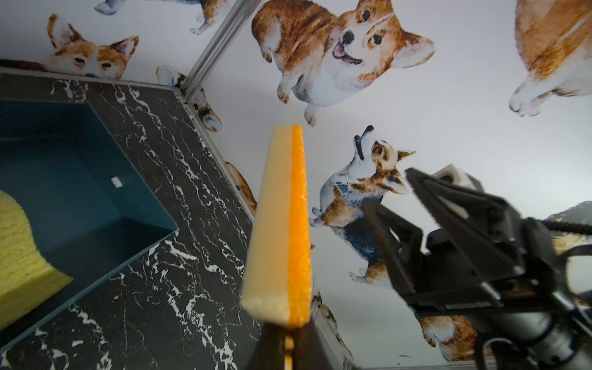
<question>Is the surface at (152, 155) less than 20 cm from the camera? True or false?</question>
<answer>False</answer>
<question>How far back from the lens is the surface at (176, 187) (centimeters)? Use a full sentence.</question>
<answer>The surface at (176, 187) appears at a camera distance of 48.7 cm.</answer>
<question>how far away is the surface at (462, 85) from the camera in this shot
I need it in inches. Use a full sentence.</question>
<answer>The estimated depth of the surface at (462, 85) from the camera is 16.1 in.</answer>
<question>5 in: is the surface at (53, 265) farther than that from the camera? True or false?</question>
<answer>True</answer>
